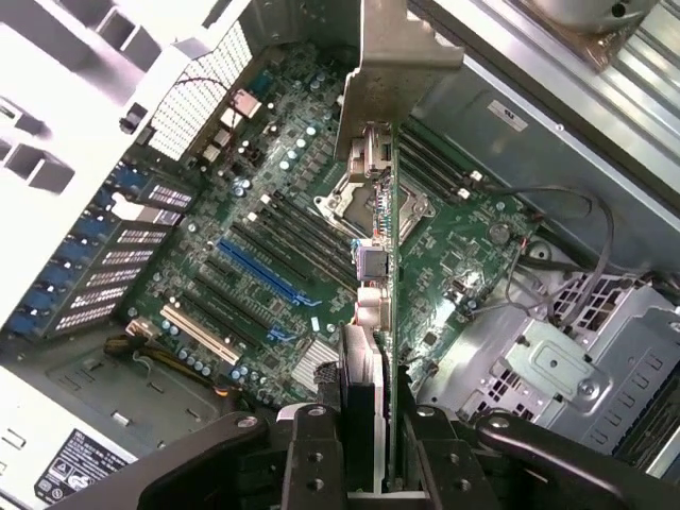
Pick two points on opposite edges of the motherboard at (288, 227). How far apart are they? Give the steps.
True size: about 29.7 cm
Endpoints: (200, 165), (451, 343)
Apparent size = sqrt((451 - 200)^2 + (343 - 165)^2) = 308 px
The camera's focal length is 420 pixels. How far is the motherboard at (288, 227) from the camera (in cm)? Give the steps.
Depth = focal length * true size / apparent size = 420 * 29.7 / 308 = 40.5 cm
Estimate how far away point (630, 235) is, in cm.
33.0
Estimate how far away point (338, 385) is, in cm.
13.0
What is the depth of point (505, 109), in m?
0.295
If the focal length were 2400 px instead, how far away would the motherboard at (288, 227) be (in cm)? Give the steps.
Depth = focal length * true size / apparent size = 2400 * 29.7 / 308 = 231.4 cm
